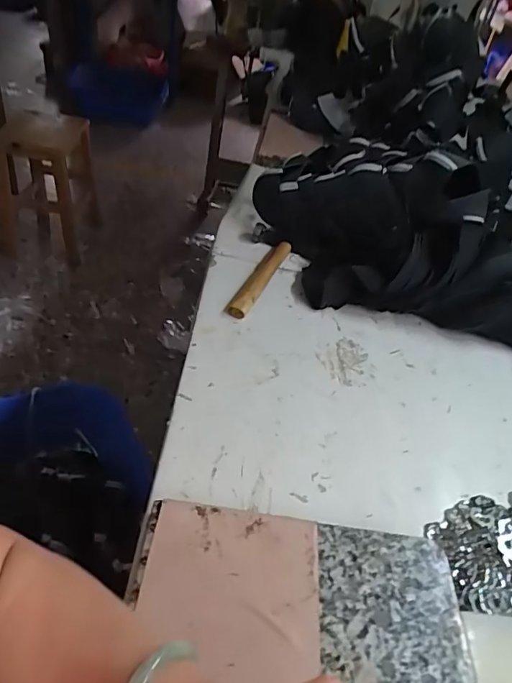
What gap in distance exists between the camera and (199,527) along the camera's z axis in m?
0.441

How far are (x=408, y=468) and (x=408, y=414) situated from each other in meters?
0.088

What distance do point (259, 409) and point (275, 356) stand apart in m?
0.100

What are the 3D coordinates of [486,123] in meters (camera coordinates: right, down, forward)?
(0.588, -0.556, 1.250)

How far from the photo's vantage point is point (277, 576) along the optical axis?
42.0 cm

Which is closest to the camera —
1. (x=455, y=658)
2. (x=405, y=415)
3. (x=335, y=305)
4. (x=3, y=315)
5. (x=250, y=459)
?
(x=455, y=658)

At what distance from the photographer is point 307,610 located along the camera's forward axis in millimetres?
406

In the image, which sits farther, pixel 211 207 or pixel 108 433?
pixel 211 207

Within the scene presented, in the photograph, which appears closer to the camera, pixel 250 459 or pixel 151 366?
pixel 250 459

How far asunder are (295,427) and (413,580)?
20.5cm

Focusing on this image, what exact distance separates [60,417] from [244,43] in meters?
1.717

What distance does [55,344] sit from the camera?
159.6 cm

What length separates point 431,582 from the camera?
43.9 centimetres

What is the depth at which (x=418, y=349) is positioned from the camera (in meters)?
0.727

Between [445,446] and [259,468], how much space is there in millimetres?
237

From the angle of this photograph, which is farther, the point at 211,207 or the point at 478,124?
the point at 211,207

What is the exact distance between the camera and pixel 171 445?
532mm

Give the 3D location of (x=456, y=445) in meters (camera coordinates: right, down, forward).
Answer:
(0.247, 0.128, 0.602)

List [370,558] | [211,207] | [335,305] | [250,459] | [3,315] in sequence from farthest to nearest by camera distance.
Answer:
[211,207] > [3,315] > [335,305] > [250,459] > [370,558]

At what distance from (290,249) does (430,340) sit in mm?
279

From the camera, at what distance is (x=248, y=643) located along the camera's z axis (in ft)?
1.251

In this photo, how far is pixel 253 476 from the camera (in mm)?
524

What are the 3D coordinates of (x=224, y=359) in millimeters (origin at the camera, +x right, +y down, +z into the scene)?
(-42, 24, 644)
